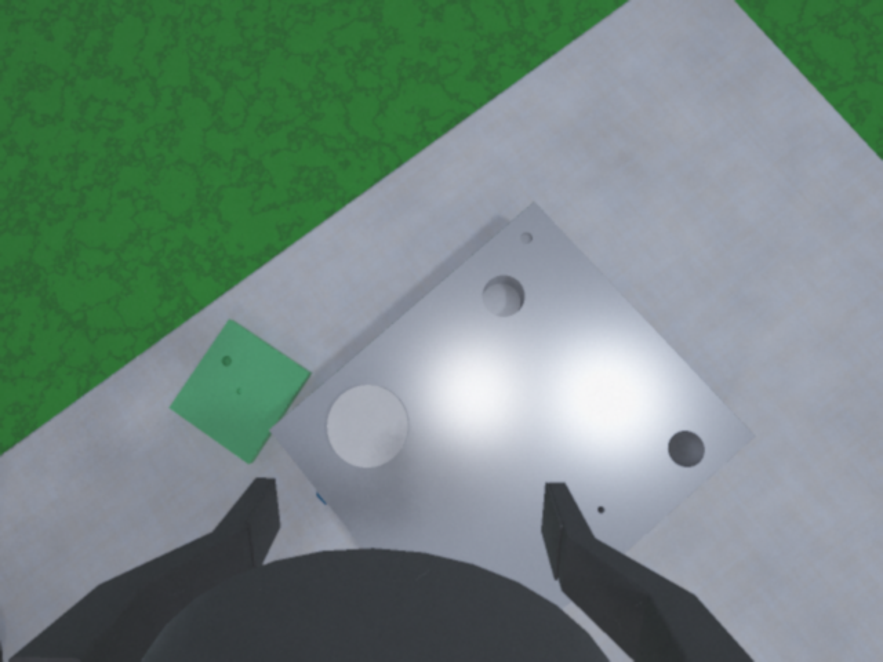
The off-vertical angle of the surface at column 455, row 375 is 90°.
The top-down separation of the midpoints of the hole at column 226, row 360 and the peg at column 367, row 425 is 12 centimeters.
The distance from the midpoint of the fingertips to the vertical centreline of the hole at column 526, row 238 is 14 centimeters.
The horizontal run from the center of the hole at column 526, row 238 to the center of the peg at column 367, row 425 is 15 centimeters.
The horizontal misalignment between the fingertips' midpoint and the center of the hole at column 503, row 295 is 10 centimeters.
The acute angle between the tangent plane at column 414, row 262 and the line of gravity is 90°.
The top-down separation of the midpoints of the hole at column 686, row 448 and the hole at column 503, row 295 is 14 centimeters.
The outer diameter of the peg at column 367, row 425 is 5 centimeters.
